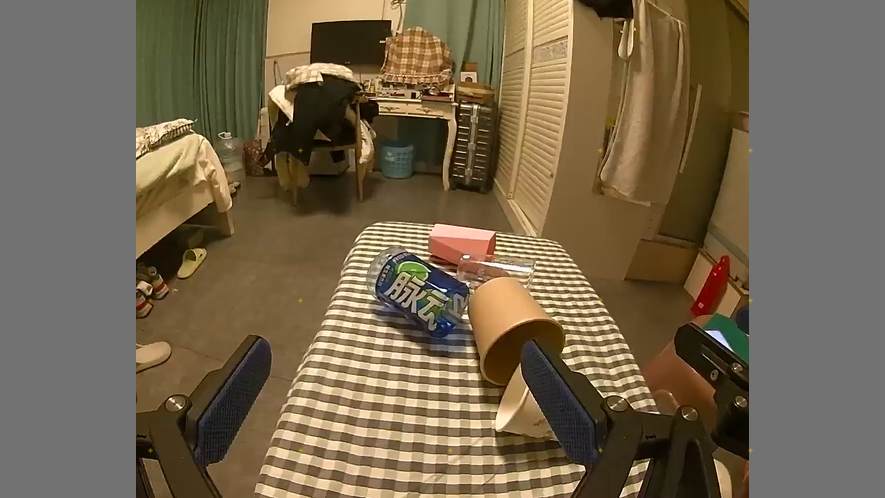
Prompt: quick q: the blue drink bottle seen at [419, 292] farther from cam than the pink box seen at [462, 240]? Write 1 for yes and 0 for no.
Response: 0

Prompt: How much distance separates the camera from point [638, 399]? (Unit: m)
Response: 0.260 metres

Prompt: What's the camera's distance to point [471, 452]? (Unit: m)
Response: 0.212 metres

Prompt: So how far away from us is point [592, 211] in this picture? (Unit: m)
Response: 1.293 metres

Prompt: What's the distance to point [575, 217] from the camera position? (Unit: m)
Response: 1.310 metres

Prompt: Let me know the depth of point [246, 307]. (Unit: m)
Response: 0.957 metres

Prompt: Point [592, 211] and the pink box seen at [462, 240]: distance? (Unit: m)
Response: 1.097 metres

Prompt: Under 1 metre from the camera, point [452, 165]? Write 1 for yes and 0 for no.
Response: 0

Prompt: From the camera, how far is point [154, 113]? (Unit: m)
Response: 1.659 metres

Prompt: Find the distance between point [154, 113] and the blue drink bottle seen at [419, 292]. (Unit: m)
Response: 3.219 metres

